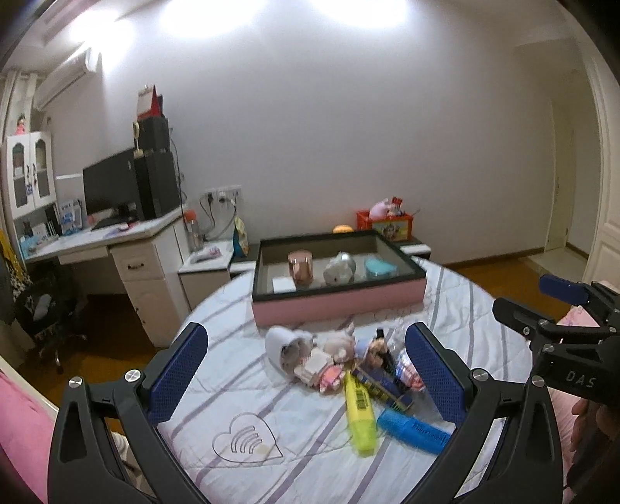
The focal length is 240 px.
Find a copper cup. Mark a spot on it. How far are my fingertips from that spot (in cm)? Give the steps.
Where the fingertips would meet: pixel (303, 317), depth ≈ 13.1 cm
Copper cup: pixel (299, 267), depth ≈ 43.2 cm
Forward = object depth − fingertip depth = 43.2 − 13.1 = 30.1 cm
Right of the fingertips ≈ -0.8 cm
Down from the fingertips ≈ -1.2 cm
Straight-line distance = √(forward² + right² + down²) = √(30.1² + (-0.8)² + (-1.2)²) = 30.1 cm
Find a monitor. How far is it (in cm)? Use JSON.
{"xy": [115, 186], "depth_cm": 113.4}
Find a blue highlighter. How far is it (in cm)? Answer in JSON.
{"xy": [413, 431], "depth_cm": 16.0}
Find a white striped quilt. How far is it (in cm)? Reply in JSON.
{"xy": [248, 406], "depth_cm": 21.7}
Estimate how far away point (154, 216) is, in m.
1.092
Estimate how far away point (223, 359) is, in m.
0.283
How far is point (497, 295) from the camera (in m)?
1.386
